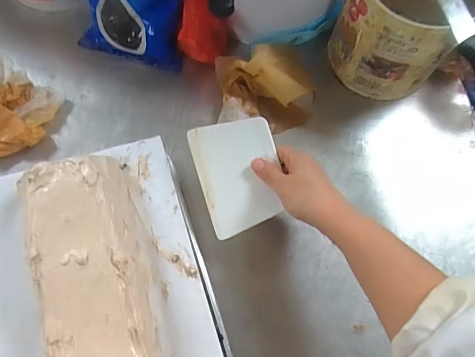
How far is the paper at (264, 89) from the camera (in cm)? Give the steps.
Opposite edges: (219, 87), (313, 87)
Physical size ≈ 12.1 cm
Size in pixels = 313 − 219 = 94 px
Focal length ≈ 400 px
Depth = focal length × physical size ÷ size in pixels = 400 × 12.1 ÷ 94 = 51.5 cm
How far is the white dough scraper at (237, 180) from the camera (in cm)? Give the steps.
Opposite edges: (224, 122), (255, 226)
Physical size ≈ 12.1 cm
Size in pixels = √((255 − 224)² + (226 − 122)²) = 109 px
Depth = focal length × physical size ÷ size in pixels = 400 × 12.1 ÷ 109 = 44.4 cm
